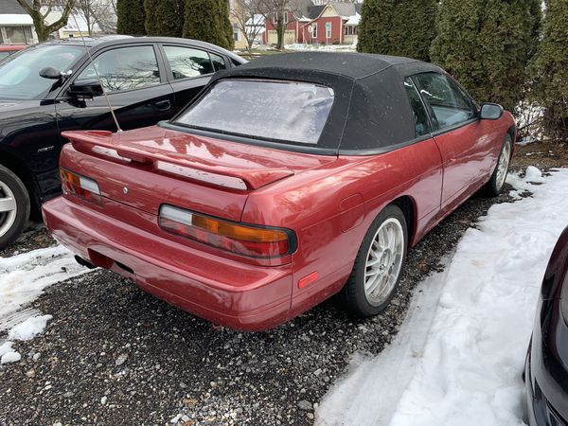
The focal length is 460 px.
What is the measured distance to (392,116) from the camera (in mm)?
2912

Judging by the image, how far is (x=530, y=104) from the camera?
22.7 feet

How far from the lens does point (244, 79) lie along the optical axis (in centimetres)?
320

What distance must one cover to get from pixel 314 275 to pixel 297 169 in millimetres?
519

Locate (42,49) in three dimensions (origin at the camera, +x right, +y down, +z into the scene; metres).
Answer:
(-2.46, -1.66, 4.73)

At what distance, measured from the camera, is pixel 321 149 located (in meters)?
2.56

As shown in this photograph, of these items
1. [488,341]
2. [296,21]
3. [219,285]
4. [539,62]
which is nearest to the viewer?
[219,285]

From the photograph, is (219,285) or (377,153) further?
(377,153)

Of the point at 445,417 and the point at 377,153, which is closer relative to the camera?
the point at 445,417

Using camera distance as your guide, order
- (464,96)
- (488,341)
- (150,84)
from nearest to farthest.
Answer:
1. (488,341)
2. (464,96)
3. (150,84)

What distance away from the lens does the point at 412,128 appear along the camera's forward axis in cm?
305

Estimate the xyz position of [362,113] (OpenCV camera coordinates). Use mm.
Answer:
(457, -584, 2719)

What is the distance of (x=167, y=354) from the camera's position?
8.45ft

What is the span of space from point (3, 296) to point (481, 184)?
410 cm

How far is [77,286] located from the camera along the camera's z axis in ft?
10.8

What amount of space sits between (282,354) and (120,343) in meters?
0.93

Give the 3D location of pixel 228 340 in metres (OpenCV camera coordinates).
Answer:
(-0.32, 0.74, 2.70)

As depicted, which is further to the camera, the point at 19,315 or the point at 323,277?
the point at 19,315

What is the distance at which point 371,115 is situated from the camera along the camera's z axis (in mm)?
2770

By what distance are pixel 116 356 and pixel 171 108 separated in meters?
3.10

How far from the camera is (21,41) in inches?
1522

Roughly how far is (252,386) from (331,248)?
0.82 meters

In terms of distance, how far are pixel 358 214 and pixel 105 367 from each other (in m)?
1.57
